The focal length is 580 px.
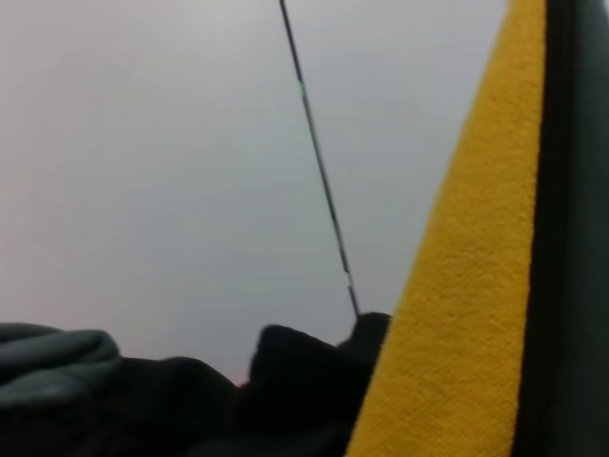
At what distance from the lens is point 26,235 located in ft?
1.760

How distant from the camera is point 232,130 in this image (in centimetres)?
51.2

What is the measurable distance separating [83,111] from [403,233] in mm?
315

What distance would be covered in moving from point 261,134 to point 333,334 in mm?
183

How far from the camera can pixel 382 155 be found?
488 millimetres

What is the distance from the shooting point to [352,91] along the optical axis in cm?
50.0

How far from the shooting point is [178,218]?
1.677 feet

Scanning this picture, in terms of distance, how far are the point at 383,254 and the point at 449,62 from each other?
172 mm

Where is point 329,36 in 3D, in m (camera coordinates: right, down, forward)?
(0.028, -0.170, 0.509)

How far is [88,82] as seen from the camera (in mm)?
545

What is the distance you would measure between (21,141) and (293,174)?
264 millimetres

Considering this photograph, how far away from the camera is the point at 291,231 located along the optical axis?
491 millimetres

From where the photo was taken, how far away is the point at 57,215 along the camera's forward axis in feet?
1.750

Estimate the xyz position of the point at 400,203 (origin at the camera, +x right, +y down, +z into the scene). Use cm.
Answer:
(8.5, -2.3, 48.1)

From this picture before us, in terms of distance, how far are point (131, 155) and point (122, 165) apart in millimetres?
12

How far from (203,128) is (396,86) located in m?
0.173

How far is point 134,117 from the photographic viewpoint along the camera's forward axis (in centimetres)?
53.2

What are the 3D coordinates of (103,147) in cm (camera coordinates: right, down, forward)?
(-17.8, -7.7, 53.4)
